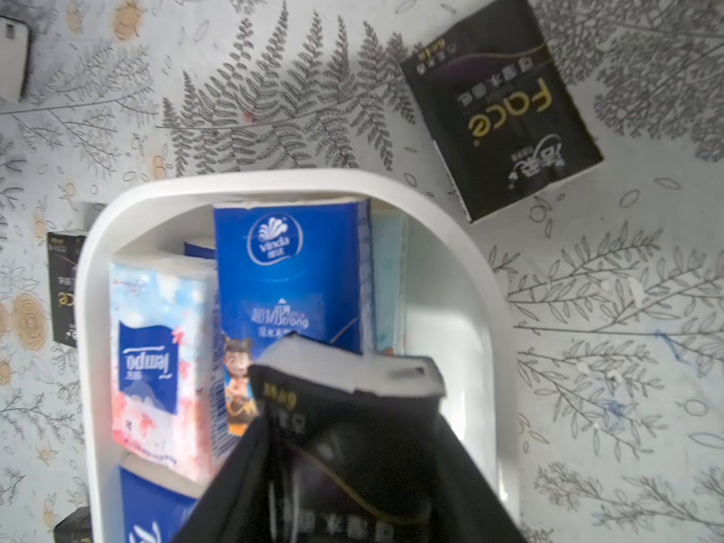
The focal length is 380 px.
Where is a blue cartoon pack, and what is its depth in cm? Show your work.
Position in the image: (293, 250)
Edges: (221, 320), (372, 310)
Span in the image = √((372 − 221)² + (320 − 310)²) = 151 px
Physical span ≈ 5.1 cm
Depth = focal length × physical span / span in the image = 380 × 5.1 / 151 = 12.8 cm
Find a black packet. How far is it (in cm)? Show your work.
Position in the image: (503, 120)
Edges: (457, 24), (537, 191)
Span in the image = √((537 − 457)² + (191 − 24)²) = 185 px
Physical span ≈ 6.1 cm
Depth = focal length × physical span / span in the image = 380 × 6.1 / 185 = 12.5 cm
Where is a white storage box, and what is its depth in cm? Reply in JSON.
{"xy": [457, 312], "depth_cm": 16.4}
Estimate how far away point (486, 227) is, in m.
0.157
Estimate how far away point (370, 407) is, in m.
0.077
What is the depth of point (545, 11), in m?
0.143
